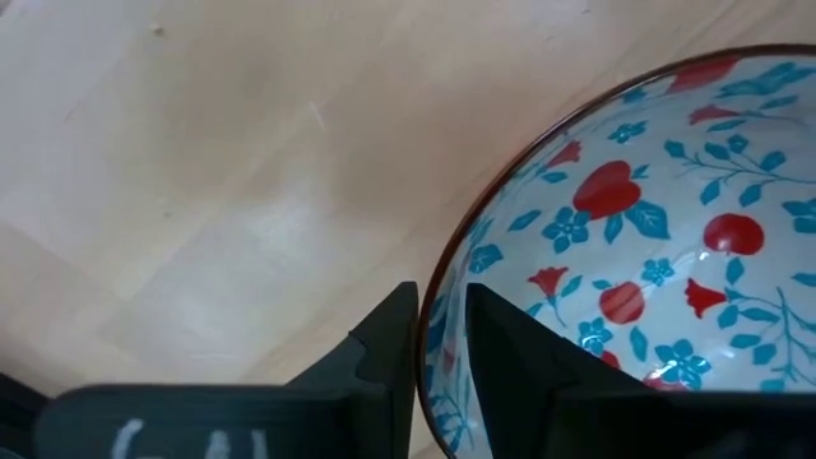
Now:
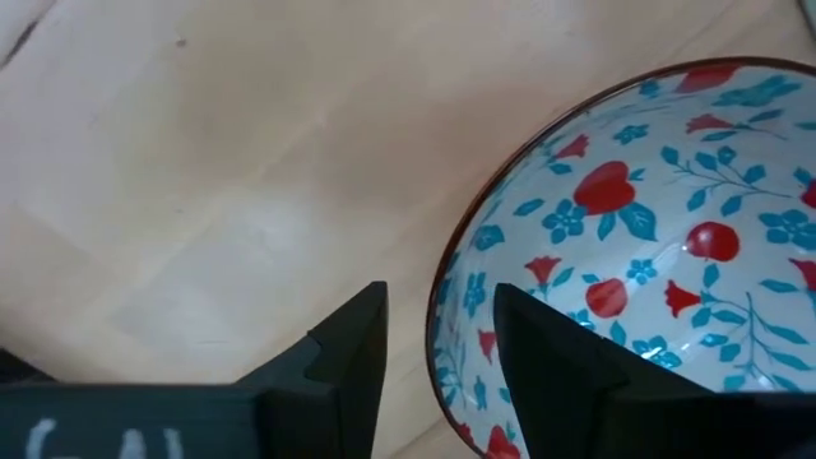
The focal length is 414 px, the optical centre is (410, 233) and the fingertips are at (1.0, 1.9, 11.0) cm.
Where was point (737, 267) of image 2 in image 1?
[764, 260]
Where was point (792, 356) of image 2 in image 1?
out of view
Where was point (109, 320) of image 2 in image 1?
[97, 332]
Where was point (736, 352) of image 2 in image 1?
[771, 353]
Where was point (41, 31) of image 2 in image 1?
[8, 19]
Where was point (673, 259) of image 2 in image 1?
[691, 256]
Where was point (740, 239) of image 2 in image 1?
[763, 229]
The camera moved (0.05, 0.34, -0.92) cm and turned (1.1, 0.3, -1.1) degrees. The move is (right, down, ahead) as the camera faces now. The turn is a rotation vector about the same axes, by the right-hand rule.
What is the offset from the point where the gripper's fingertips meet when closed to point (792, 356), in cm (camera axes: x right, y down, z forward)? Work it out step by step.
Same point in image 1: out of view, so can't triangulate
Estimated depth: about 13.3 cm
Right of the camera = (x - centre x) * depth / focal length = (792 - 410) * 13.3 / 414 = 12.3 cm
Down from the camera = (y - centre y) * depth / focal length = (356 - 233) * 13.3 / 414 = 4.0 cm
Offset = (right, down, depth) - fingertips = (12.3, 4.0, 13.3) - (1.0, 1.9, 11.0) = (11.3, 2.1, 2.3) cm
Would the fingertips close on that exact spot? no
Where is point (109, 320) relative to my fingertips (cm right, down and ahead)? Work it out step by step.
Same point in image 1: (97, 332)
Lens distortion: small
Without the rotation = (97, 332) rotated by (-1.1, -0.3, 1.1) degrees = (90, 335)
Parallax in x = 90 - 109 = -19 px
Pixels from centre = 90 - 410 = -320 px
Depth = (focal length * move right - pixels from centre * move ahead) / parallax = (414 * 0.05 - (-320) * (-0.92)) / (-19) = (20.7 - 294.4) / (-19) = -273.7 / (-19) = 14.4 cm
Right of the camera = (x - centre x) * depth / focal length = (109 - 410) * 14.4 / 414 = -10.5 cm
Down from the camera = (y - centre y) * depth / focal length = (320 - 233) * 14.4 / 414 = 3.0 cm
Offset = (right, down, depth) - fingertips = (-10.5, 3.0, 14.4) - (1.0, 1.9, 11.0) = (-11.5, 1.1, 3.4) cm
Would the fingertips close on that exact spot? no
